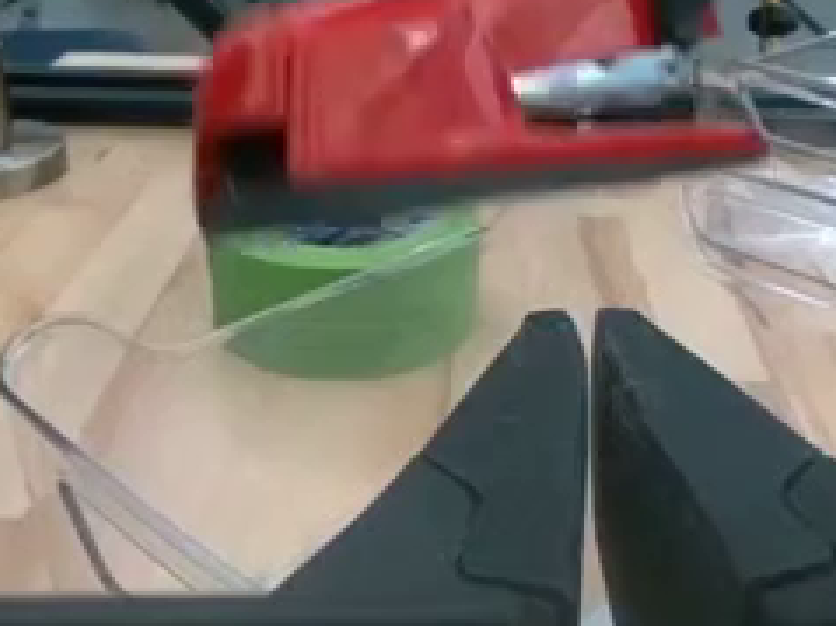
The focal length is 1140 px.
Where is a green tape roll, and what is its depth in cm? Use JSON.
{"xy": [379, 330], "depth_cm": 47.2}
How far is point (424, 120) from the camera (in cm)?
23.5
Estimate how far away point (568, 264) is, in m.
0.583
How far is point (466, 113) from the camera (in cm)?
24.3
